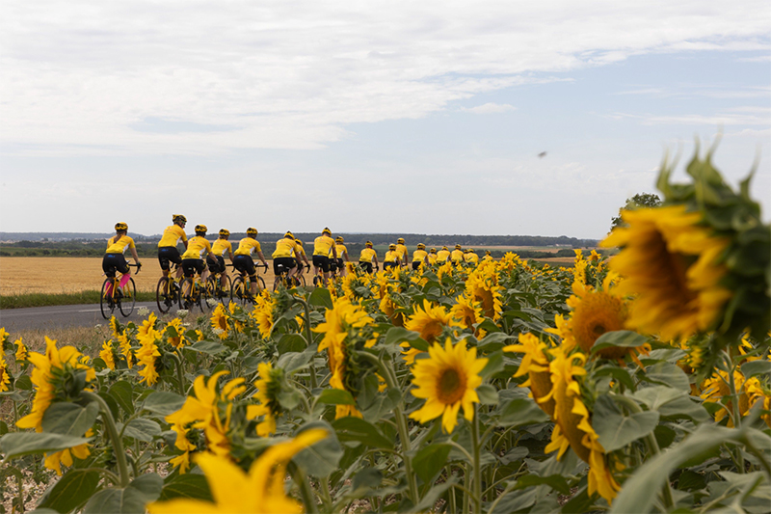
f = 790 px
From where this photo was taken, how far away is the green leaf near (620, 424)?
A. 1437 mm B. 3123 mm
A
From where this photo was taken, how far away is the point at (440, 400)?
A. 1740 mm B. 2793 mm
A
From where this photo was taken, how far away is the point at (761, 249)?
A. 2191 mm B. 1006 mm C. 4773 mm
B
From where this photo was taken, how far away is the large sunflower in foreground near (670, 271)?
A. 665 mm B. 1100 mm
B
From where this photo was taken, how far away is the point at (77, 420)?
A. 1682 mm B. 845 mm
A
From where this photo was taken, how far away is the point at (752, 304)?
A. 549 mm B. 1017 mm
B
